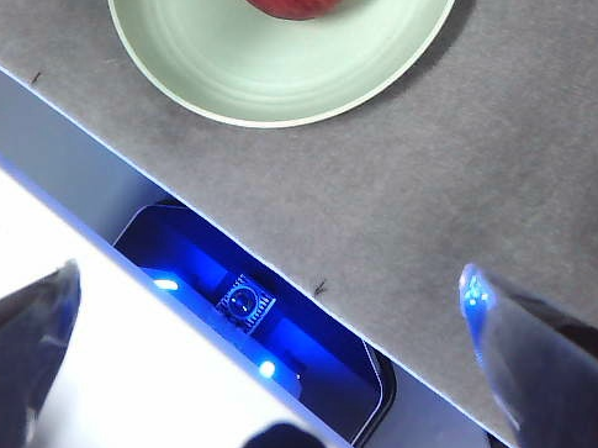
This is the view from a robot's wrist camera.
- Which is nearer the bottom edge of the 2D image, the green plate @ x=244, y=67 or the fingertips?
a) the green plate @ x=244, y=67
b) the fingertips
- b)
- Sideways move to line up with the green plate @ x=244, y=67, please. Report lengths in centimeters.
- left 1.7 cm
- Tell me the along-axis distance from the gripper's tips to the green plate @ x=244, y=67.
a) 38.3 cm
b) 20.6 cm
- b)
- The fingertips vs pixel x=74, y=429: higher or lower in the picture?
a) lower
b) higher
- b)
